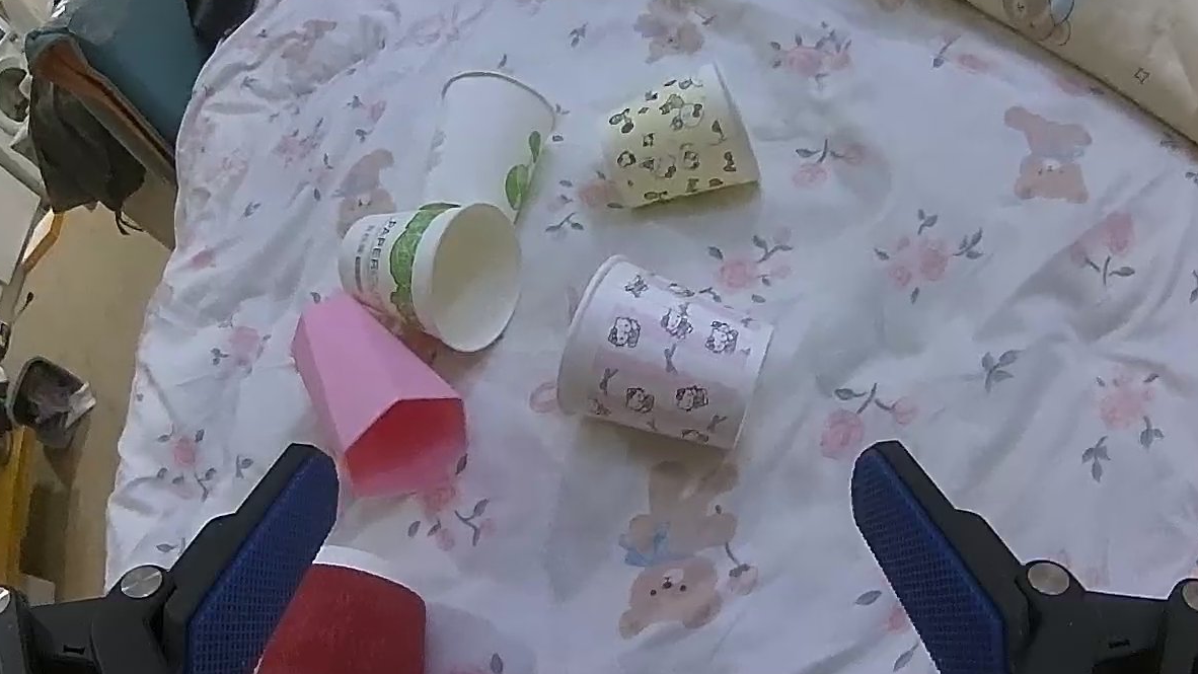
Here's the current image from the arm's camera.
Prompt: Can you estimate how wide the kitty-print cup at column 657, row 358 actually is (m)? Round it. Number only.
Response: 0.07

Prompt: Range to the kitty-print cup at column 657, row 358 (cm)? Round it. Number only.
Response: 23

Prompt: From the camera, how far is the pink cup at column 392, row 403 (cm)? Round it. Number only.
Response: 25

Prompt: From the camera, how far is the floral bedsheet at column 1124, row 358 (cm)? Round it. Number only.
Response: 20

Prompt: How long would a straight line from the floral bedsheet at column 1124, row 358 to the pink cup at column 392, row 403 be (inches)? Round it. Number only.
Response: 13

